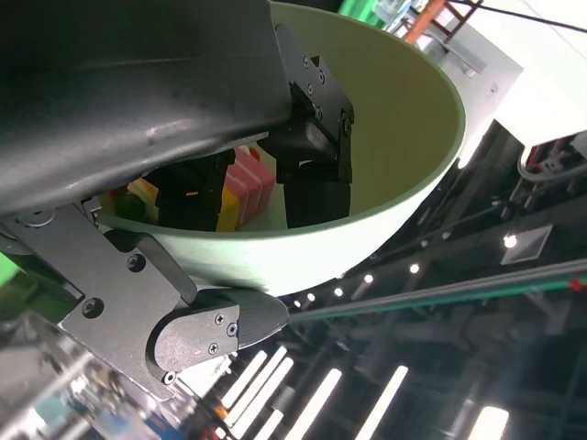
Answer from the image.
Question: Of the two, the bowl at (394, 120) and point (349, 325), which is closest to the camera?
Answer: Going with the bowl at (394, 120).

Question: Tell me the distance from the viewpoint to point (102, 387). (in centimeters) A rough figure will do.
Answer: Roughly 392 cm from the viewpoint.

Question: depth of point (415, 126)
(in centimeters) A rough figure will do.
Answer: It's about 19 cm away.

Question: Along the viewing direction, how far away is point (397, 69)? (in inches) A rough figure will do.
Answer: 8 in.

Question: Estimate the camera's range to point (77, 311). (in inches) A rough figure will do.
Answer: Maybe 3 in.

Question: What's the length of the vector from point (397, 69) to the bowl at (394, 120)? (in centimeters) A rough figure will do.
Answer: Estimated: 3 cm.

